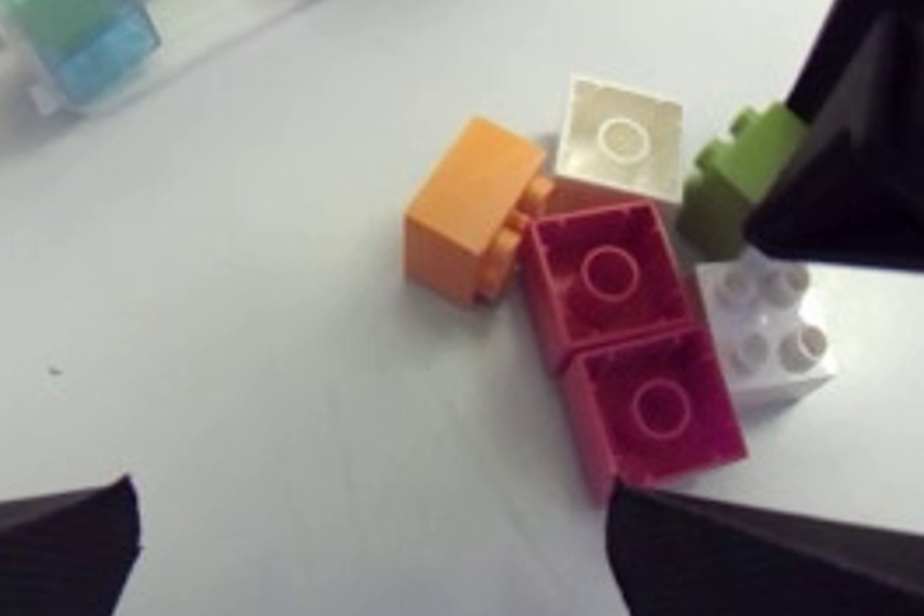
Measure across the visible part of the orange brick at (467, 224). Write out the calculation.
True size ≈ 3.9 cm
Edge pixels: (437, 289), (511, 134)
Size in pixels = √((511 - 437)² + (289 - 134)²) = 172 px
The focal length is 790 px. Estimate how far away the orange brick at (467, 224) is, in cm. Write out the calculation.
Depth = focal length · true size / size in pixels = 790 · 3.9 / 172 = 17.9 cm
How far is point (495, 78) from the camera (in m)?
0.219
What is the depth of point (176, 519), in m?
0.175
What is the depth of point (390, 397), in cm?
18.5
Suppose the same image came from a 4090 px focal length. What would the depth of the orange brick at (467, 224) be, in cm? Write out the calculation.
Depth = focal length · true size / size in pixels = 4090 · 3.9 / 172 = 92.7 cm
